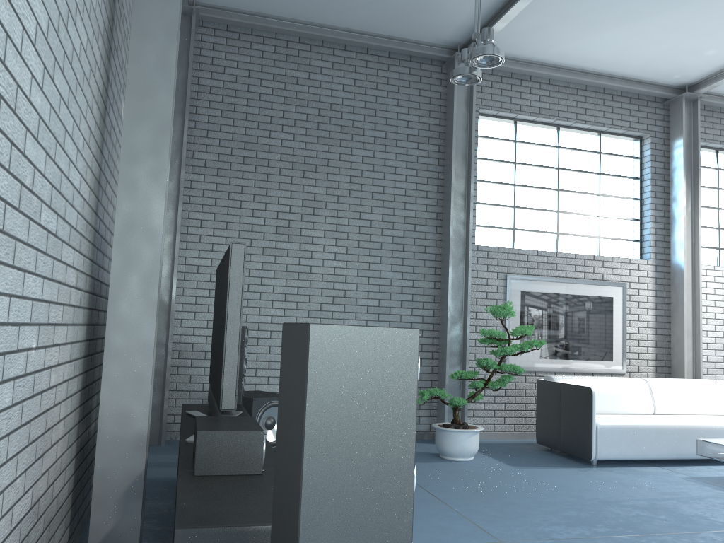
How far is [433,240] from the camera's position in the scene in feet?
21.3

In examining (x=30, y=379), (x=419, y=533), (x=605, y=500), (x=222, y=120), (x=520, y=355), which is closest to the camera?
(x=30, y=379)

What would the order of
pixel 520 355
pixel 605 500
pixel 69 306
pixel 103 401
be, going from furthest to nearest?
pixel 520 355, pixel 605 500, pixel 103 401, pixel 69 306

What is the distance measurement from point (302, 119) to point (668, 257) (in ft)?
14.7

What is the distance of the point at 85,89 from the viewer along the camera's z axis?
2.37 metres

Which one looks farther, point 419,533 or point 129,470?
point 419,533

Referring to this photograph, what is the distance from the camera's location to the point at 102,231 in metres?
3.10

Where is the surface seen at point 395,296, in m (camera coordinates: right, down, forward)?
(0.34, 0.25, 6.32)

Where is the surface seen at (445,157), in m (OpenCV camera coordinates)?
(0.86, -1.17, 6.45)

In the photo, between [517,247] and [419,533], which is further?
[517,247]

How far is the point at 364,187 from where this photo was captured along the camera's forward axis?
249 inches

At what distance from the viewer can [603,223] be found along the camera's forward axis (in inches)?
287

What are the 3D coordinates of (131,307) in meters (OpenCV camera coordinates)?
(-0.99, 0.15, 2.70)

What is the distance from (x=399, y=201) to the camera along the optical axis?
21.0ft

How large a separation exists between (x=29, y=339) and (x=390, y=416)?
3.78 feet

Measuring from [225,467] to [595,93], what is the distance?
6.44m

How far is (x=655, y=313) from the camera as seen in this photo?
23.4 ft

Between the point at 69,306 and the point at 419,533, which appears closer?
the point at 69,306

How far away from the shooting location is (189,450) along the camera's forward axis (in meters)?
2.70

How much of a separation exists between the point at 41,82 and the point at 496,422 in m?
5.69

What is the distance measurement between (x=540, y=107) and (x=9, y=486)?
21.3ft

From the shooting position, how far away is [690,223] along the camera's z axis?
711 centimetres

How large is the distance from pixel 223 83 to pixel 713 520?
528 cm
